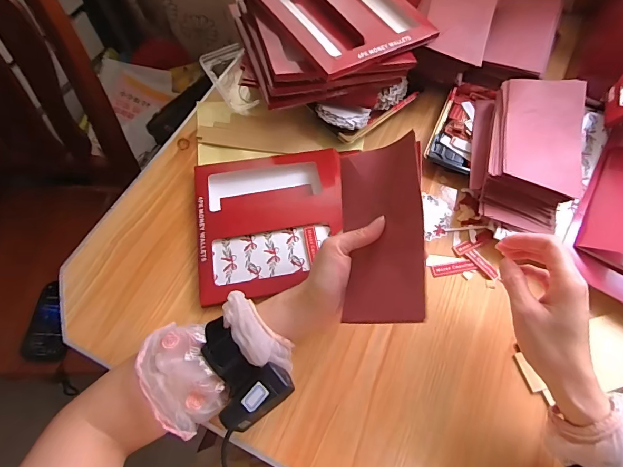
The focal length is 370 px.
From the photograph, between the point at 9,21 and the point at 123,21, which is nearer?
the point at 9,21

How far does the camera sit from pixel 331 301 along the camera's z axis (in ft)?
1.191

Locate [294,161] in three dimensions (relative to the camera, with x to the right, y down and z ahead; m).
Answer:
(-0.023, -0.100, 0.513)

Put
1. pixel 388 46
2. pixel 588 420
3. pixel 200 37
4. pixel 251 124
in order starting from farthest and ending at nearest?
1. pixel 200 37
2. pixel 251 124
3. pixel 388 46
4. pixel 588 420

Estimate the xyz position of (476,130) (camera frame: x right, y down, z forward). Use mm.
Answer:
(238, -148, 531)

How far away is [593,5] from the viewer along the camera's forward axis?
2.030 feet

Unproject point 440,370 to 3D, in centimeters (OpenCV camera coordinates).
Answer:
(14.3, 15.1, 40.6)

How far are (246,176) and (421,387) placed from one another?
1.117ft

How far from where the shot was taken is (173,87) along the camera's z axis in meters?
1.128

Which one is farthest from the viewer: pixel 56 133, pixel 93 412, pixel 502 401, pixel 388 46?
pixel 56 133

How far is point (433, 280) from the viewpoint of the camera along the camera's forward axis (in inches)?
17.76

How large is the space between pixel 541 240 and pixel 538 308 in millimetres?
64

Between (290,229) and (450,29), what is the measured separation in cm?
36.9

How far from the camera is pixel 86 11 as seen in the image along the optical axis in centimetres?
105.9

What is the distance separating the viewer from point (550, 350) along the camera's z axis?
309 millimetres

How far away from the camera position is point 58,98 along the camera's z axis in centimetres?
70.3

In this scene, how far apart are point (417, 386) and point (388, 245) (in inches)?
6.52

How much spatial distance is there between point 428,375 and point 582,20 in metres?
0.671

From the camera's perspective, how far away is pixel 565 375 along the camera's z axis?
0.303 m

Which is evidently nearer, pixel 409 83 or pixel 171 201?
pixel 171 201

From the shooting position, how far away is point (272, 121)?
0.565 meters

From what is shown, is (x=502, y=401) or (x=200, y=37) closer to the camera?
(x=502, y=401)

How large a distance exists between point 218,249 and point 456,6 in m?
0.485
